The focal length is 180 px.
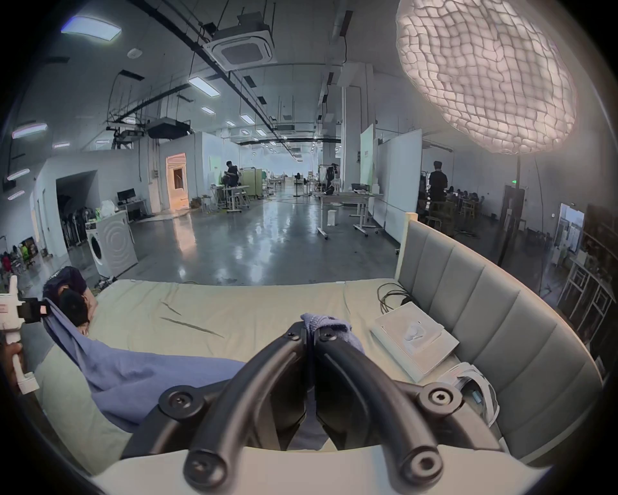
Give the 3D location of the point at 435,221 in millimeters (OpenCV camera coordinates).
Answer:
(2442, -506, 2983)

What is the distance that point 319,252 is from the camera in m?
2.586

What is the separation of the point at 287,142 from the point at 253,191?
2.262 metres

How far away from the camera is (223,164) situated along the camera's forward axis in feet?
21.227

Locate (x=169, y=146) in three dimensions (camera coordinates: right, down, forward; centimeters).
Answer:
(-559.1, -406.3, 522.1)

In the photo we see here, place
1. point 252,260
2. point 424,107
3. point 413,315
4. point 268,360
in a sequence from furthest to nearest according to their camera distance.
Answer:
point 424,107 → point 252,260 → point 413,315 → point 268,360

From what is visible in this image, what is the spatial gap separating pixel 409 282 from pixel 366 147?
12.378 ft

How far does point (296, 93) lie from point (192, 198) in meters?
5.670

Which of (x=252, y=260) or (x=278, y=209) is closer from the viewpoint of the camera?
(x=252, y=260)

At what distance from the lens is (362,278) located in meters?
1.935

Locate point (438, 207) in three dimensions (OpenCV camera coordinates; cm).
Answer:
(275.7, -85.4, 322.8)

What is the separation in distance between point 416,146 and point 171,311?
3.035m

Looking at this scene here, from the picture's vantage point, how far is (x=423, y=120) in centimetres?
479.0

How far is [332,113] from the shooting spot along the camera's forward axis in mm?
5682

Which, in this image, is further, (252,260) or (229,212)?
(229,212)

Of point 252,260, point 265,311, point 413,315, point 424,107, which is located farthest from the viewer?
point 424,107

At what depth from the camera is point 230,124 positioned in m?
5.956

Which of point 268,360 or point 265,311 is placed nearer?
point 268,360

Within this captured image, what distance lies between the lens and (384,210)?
3.432m

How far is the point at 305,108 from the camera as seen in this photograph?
602.3 cm

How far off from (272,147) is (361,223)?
497.6 centimetres

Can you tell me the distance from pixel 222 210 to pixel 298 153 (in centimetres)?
352.8

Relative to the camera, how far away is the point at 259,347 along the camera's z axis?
22.85 inches
